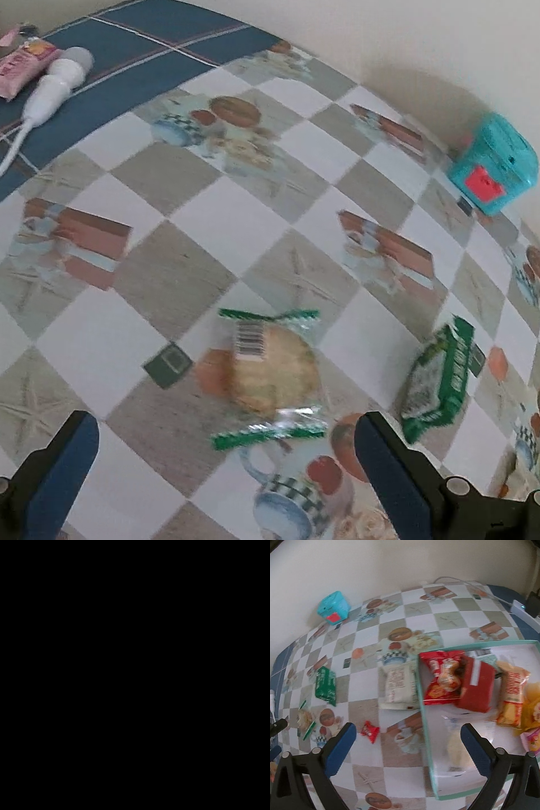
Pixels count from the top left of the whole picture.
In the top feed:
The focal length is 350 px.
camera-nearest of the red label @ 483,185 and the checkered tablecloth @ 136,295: checkered tablecloth
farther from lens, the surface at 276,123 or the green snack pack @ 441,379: surface at 276,123
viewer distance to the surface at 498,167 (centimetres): 28.4
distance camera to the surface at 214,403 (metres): 0.183
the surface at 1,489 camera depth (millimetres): 49
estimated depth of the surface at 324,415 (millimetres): 196
